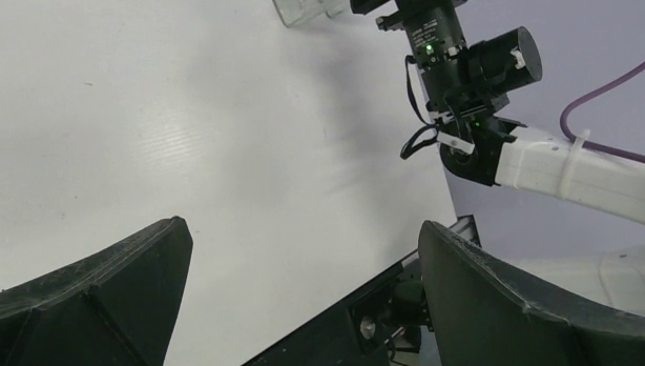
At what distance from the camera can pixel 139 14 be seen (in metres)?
0.45

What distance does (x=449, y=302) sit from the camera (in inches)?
4.52

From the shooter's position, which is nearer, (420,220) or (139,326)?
(139,326)

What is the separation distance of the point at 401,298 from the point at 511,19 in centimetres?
50.0

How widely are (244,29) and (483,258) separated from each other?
50.2cm

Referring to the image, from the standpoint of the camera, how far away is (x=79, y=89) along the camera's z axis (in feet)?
1.29

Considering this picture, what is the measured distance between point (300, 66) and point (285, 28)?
53 millimetres

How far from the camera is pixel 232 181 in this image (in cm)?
49.7

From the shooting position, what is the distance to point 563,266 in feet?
1.59

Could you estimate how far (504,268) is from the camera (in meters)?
0.10

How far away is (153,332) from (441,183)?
0.77 metres

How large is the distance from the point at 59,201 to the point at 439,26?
394 millimetres

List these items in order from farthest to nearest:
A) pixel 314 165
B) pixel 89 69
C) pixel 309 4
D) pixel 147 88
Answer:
pixel 309 4 > pixel 314 165 > pixel 147 88 > pixel 89 69

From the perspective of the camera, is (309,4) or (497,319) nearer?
(497,319)

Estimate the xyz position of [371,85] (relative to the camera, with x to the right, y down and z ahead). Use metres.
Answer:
(0.078, -0.155, 0.726)

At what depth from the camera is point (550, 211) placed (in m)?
0.80

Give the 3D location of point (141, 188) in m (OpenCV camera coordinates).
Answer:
(-0.168, 0.005, 0.419)

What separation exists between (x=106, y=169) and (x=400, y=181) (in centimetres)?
46.5

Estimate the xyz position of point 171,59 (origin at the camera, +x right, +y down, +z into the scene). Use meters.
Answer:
(-0.156, -0.127, 0.466)

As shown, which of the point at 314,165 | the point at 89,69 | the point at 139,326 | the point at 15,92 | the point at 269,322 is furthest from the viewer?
the point at 314,165

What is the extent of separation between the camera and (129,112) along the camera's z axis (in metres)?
0.42

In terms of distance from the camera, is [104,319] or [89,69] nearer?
[104,319]

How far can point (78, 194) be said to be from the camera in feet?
1.24
